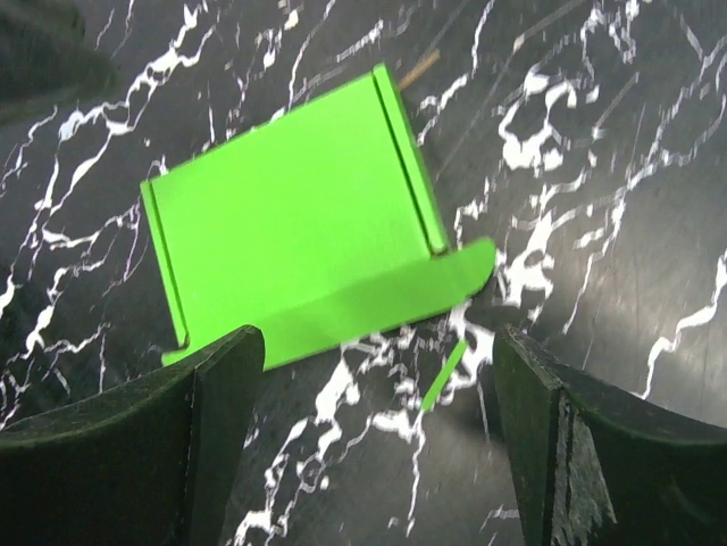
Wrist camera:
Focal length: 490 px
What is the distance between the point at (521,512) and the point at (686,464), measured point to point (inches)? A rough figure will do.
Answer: ~3 in.
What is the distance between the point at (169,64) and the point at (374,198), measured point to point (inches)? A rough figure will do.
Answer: ~6 in.
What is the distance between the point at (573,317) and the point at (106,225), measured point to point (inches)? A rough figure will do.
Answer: ~10 in.
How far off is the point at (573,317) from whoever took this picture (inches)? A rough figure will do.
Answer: ~8 in.
